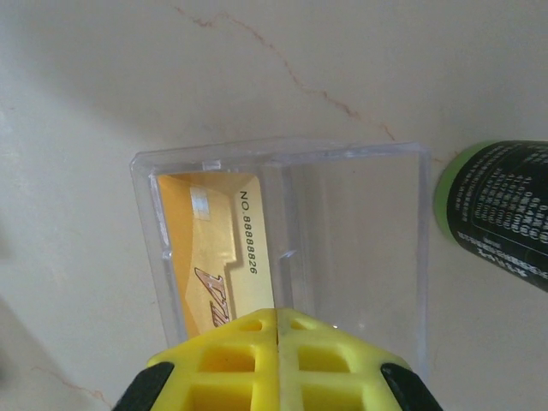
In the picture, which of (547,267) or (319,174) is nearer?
(547,267)

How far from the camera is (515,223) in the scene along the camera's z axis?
0.103 m

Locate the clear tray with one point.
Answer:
(282, 152)

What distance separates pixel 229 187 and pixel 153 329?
8.3cm

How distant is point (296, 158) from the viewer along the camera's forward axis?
13.3 centimetres

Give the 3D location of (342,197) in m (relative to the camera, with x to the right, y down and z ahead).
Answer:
(0.029, -0.003, 0.139)

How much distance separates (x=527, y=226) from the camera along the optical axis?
0.099 metres

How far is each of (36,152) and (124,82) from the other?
42 mm

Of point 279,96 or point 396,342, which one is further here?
point 396,342

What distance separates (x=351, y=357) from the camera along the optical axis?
0.067 meters

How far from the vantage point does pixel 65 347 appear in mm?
142

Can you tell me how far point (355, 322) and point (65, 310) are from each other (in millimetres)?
126

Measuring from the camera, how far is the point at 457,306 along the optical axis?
6.28 inches

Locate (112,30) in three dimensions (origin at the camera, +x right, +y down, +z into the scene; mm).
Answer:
(-56, -61, 117)

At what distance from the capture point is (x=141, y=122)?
125 millimetres

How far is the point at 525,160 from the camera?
10.9cm

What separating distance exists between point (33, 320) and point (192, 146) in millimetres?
98

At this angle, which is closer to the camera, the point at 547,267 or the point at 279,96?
the point at 547,267
